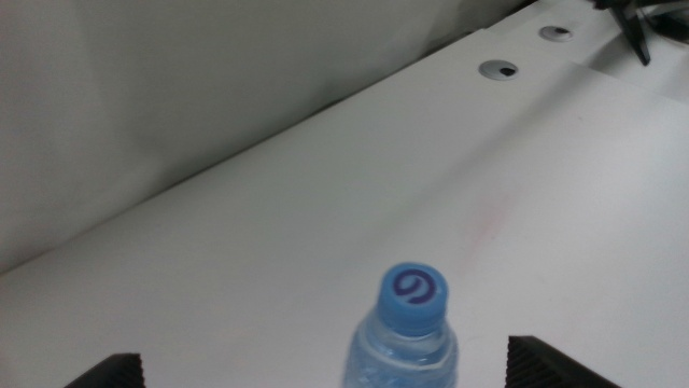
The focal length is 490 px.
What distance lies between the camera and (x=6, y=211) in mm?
387

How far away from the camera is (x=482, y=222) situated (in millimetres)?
416

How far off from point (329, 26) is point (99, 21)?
254mm

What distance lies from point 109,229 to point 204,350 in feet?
0.519

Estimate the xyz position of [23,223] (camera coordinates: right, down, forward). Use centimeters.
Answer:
(-26.9, 1.9, 40.2)

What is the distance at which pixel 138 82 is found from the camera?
41.0 cm

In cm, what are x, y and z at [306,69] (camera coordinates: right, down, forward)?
(-4.9, -14.8, 55.1)

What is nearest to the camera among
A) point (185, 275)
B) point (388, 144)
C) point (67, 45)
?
point (67, 45)

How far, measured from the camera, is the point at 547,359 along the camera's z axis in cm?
9.8

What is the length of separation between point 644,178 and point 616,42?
32.3 centimetres

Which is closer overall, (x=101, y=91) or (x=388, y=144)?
(x=101, y=91)

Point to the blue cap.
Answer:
(416, 291)

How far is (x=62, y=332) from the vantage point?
0.382 m

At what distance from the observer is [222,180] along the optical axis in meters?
0.467

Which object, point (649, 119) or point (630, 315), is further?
point (649, 119)

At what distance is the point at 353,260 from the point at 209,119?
0.215 metres

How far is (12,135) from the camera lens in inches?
14.00

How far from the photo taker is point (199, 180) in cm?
46.8
